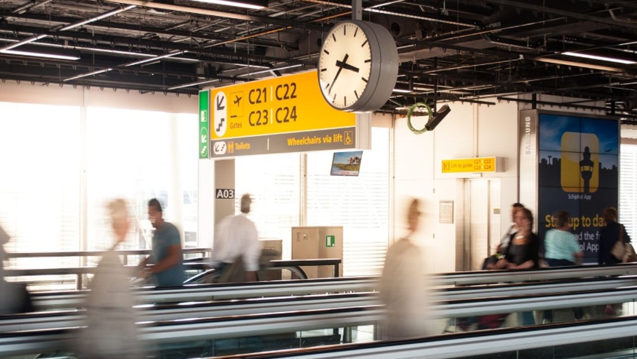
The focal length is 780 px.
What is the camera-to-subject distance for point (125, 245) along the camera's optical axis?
17188 millimetres

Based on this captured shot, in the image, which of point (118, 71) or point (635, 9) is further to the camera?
point (118, 71)

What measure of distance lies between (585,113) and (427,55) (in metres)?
7.11

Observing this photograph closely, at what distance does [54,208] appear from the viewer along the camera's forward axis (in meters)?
15.9

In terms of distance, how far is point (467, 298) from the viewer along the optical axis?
24.8ft

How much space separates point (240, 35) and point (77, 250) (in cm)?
629

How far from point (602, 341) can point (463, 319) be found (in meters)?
1.18

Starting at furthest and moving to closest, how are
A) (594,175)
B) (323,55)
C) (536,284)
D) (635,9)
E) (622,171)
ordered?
(622,171) → (594,175) → (635,9) → (536,284) → (323,55)

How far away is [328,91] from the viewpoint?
21.8 feet

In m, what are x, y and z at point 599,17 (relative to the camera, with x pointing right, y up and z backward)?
(3.59, 2.07, -10.02)

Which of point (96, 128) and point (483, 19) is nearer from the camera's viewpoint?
point (483, 19)

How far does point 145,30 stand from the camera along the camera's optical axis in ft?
39.8

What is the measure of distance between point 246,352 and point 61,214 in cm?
1116

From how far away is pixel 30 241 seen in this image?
15.9m

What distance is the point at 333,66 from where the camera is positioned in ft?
21.6

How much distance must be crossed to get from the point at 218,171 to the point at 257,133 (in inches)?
282

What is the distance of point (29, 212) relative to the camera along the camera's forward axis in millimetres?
15798

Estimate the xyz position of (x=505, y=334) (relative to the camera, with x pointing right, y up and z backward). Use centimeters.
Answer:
(130, -107, -543)

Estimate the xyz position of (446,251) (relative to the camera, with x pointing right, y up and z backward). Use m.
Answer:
(3.17, -1.78, -19.34)

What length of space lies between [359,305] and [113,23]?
7.01m

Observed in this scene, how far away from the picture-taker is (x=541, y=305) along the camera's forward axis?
7.07 m

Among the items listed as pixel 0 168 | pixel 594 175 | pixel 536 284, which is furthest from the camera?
pixel 594 175

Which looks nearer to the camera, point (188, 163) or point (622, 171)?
point (188, 163)
